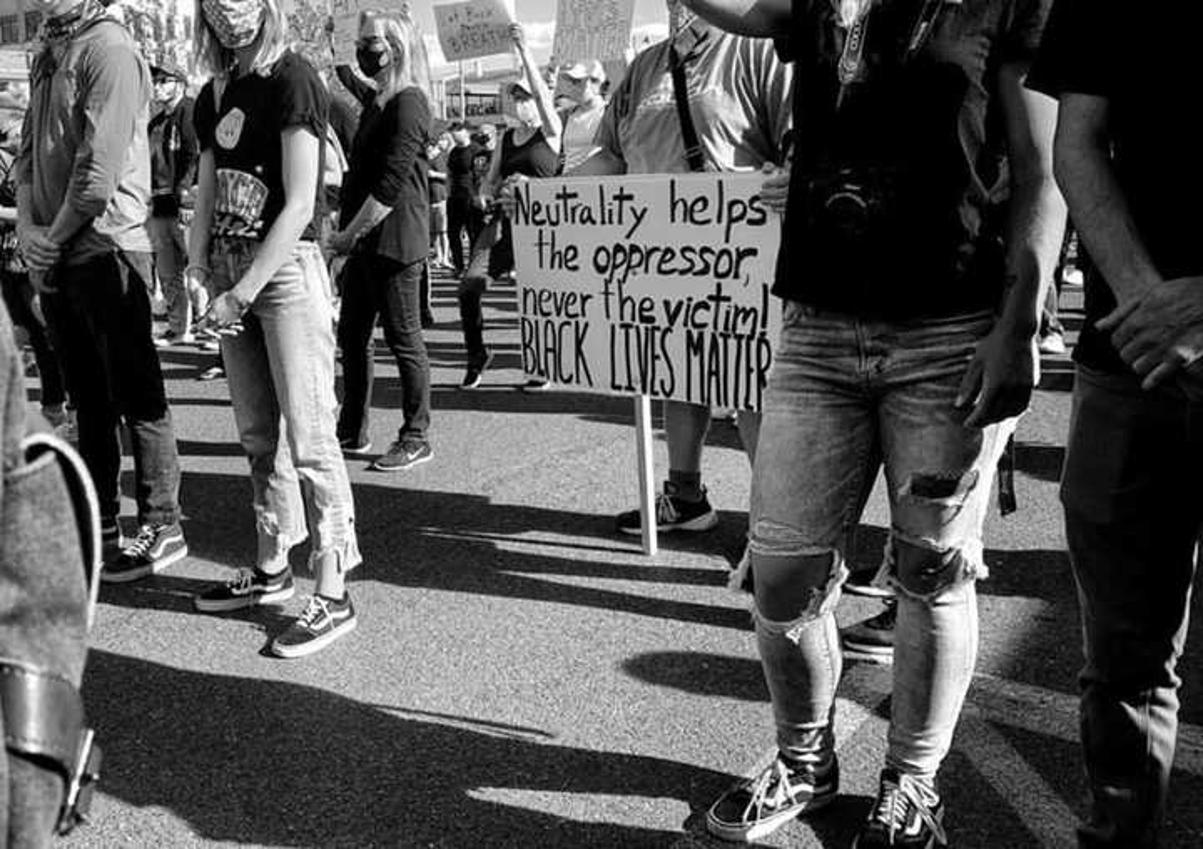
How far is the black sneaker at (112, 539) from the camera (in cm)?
422.7
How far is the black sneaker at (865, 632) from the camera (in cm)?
335.2
